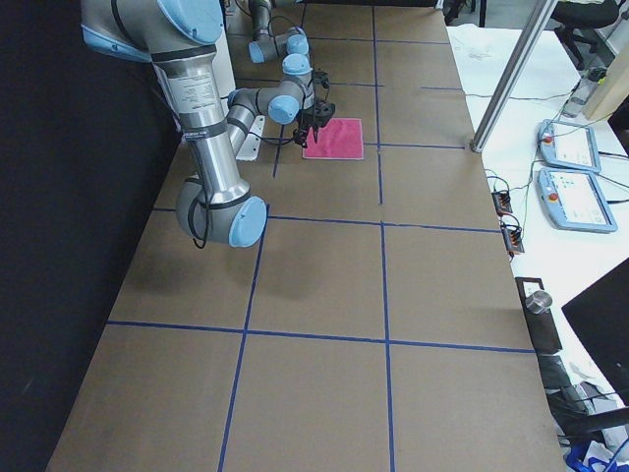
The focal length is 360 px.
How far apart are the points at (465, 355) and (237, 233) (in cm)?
69.6
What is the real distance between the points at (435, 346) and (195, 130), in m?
0.820
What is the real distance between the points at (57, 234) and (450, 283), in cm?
110.0
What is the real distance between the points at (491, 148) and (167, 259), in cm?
140.3
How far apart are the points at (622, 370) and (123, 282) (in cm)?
135.4
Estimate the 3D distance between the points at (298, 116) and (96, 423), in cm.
100.0
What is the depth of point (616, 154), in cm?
159.0
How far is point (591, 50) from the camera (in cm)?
346.1
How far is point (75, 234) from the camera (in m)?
1.003
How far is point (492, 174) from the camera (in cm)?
150.4
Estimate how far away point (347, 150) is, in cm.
145.1
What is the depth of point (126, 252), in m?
1.294
